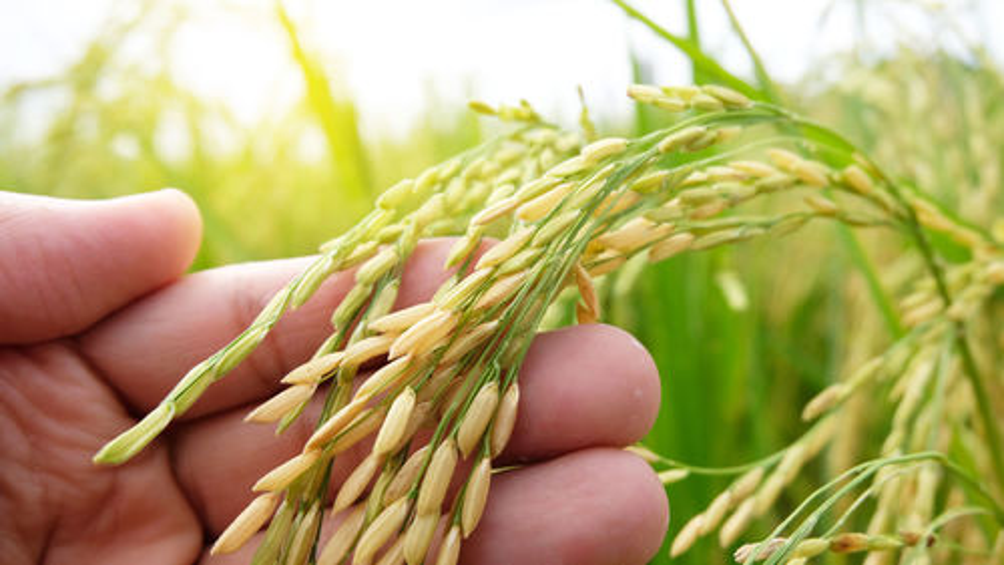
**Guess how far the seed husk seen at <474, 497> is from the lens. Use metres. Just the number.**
0.154

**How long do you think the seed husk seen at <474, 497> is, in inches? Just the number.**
0.4

